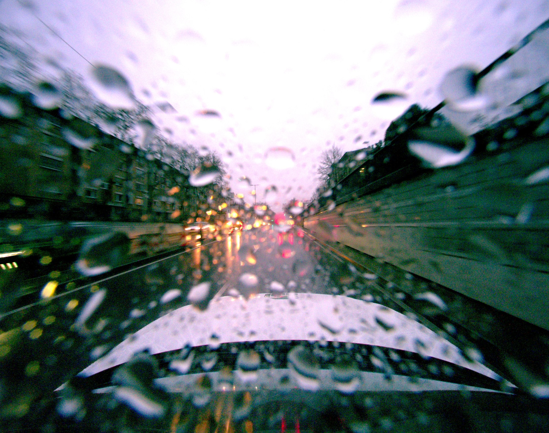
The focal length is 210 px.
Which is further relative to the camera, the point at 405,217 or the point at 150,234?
the point at 150,234

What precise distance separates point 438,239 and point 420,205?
2.67 feet

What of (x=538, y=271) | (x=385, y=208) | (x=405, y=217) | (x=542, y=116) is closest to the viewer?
(x=542, y=116)

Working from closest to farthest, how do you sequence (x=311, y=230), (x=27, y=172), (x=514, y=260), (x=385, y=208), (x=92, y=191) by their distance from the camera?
(x=514, y=260)
(x=385, y=208)
(x=311, y=230)
(x=27, y=172)
(x=92, y=191)

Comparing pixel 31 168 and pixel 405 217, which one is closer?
pixel 405 217

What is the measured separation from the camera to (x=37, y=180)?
914 inches

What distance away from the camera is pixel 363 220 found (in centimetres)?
739

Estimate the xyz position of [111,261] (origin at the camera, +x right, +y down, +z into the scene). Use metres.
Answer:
(-6.30, 1.71, 7.77)

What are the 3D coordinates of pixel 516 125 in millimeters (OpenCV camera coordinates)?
(2802, -1044, 2419)

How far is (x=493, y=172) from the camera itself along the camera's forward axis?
2.80 metres

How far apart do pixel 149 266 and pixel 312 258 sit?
252 inches

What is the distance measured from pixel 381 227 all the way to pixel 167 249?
28.3 feet

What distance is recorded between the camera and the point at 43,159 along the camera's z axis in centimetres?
2403

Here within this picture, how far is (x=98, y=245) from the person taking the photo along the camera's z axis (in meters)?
7.78

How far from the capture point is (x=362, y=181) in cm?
796

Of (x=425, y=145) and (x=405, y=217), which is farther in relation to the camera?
(x=405, y=217)

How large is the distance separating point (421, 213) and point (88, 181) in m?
39.3

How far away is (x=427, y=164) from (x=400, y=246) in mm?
2040

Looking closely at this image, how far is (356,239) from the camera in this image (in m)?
7.96

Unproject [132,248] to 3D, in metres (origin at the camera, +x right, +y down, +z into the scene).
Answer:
(-5.77, 1.31, 8.12)

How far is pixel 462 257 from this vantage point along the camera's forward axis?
10.9 feet

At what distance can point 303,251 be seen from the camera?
9.08m

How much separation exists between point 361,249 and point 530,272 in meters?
5.15
